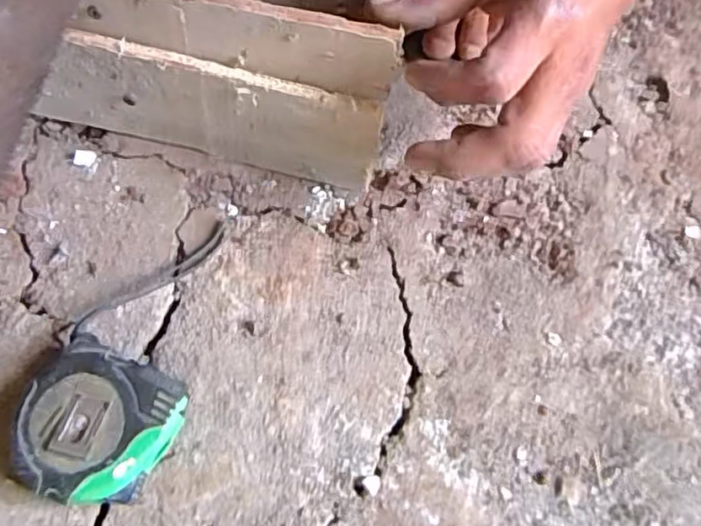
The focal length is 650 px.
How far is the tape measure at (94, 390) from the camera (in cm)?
33.1
